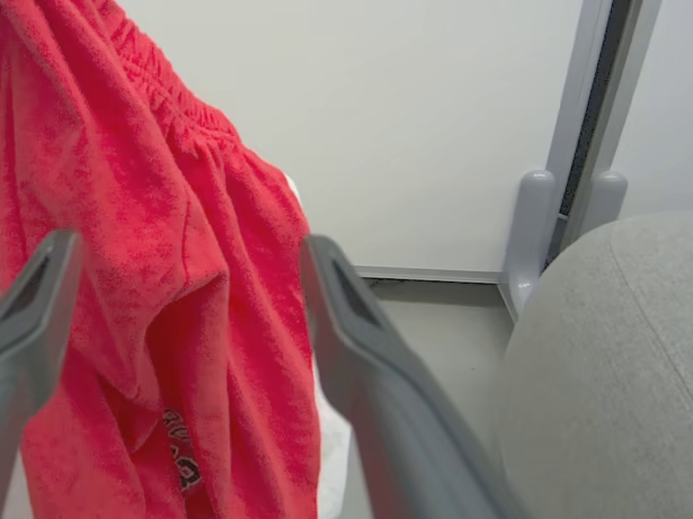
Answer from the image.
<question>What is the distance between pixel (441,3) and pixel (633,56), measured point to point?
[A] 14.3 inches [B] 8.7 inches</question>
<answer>B</answer>
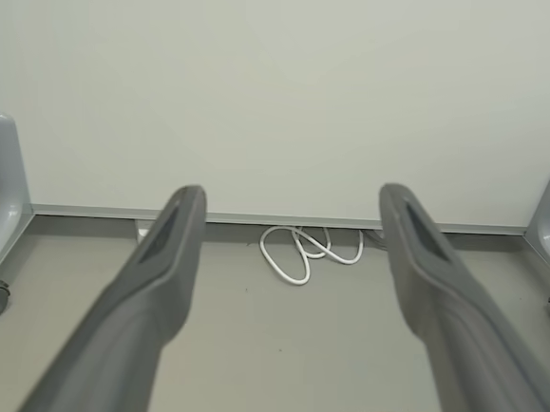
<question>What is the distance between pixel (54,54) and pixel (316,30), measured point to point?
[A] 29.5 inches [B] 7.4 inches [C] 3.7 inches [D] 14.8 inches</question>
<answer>D</answer>
